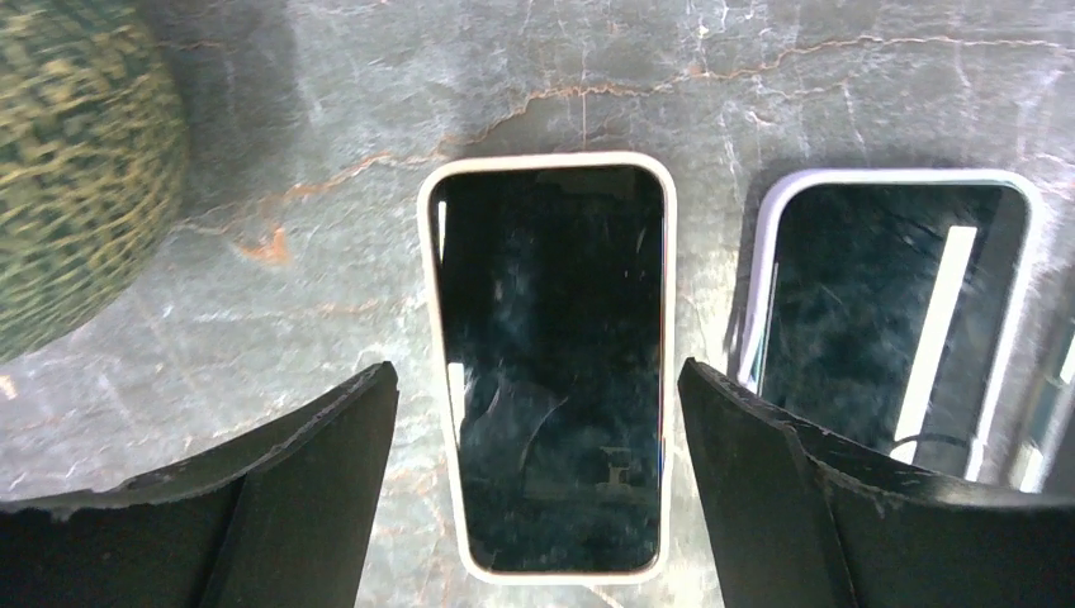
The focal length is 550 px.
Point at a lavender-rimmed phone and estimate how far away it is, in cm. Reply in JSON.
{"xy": [888, 317], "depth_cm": 16.5}
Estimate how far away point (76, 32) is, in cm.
11.9
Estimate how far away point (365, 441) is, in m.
0.120
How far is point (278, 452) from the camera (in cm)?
8.4
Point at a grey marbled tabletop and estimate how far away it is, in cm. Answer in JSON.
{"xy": [786, 76], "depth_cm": 15.6}
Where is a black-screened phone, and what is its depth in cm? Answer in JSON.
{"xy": [548, 317], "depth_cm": 17.7}
